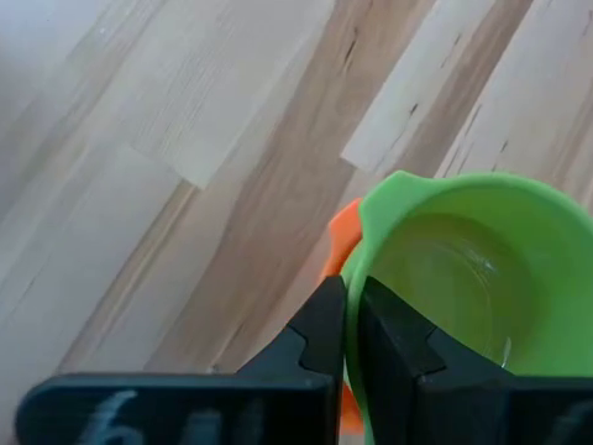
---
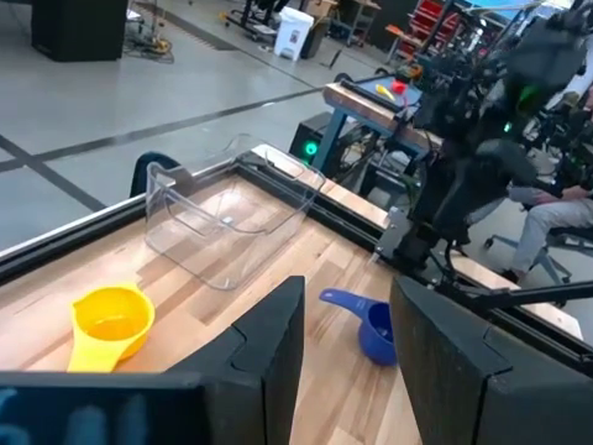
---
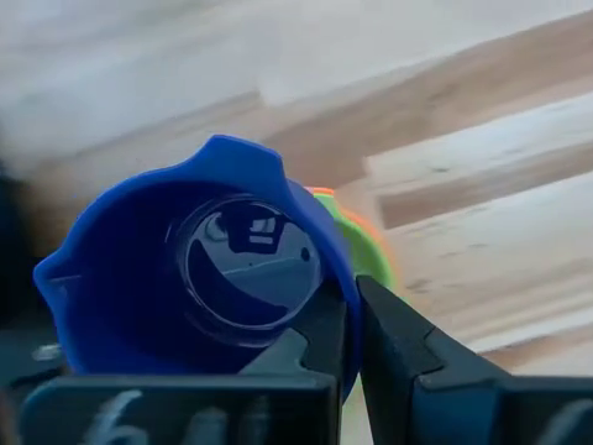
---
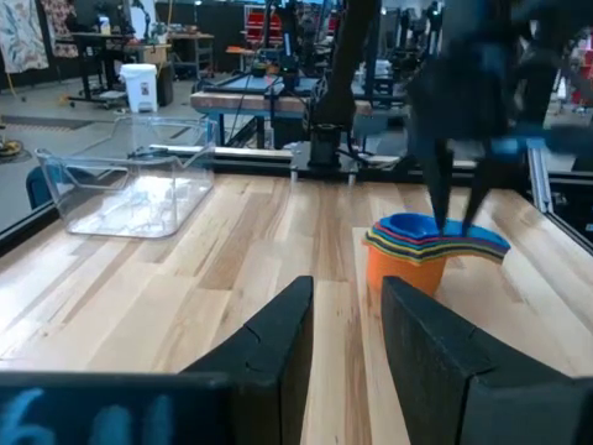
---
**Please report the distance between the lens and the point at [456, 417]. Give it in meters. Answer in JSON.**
{"answer_m": 0.062}

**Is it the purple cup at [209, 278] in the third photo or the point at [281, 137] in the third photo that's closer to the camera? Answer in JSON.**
{"answer": "purple cup at [209, 278] in the third photo"}

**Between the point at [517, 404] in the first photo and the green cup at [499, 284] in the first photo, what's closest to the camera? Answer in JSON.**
{"answer": "point at [517, 404] in the first photo"}

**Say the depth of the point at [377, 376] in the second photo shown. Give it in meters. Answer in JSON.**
{"answer_m": 0.489}

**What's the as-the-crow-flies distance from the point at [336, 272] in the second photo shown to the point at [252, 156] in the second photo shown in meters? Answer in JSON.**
{"answer_m": 0.317}

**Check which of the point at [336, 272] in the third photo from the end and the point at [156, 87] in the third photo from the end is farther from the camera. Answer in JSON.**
{"answer": "point at [156, 87] in the third photo from the end"}

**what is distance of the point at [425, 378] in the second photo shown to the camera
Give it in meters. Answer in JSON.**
{"answer_m": 0.080}

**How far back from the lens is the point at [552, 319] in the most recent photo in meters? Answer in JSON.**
{"answer_m": 0.383}

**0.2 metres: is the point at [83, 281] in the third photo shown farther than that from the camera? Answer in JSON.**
{"answer": false}

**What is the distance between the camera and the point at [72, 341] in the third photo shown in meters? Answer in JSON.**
{"answer_m": 0.102}

